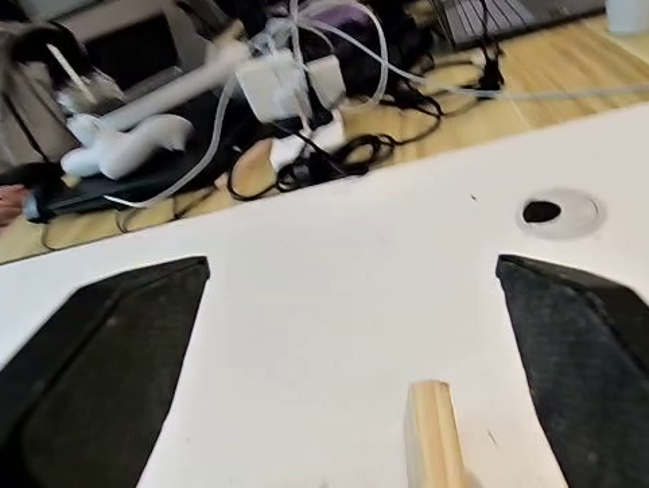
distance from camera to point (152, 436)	7.7 centimeters
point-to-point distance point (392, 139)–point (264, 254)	19.7 centimeters
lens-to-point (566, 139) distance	34.7 centimeters
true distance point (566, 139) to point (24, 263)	62.2 centimeters
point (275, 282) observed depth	33.9 centimeters
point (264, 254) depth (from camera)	37.3 centimeters
